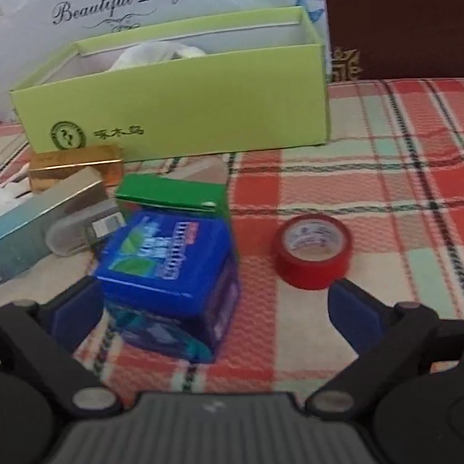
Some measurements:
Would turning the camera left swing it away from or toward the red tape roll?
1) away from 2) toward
1
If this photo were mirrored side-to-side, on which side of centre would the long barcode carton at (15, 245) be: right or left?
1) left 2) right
2
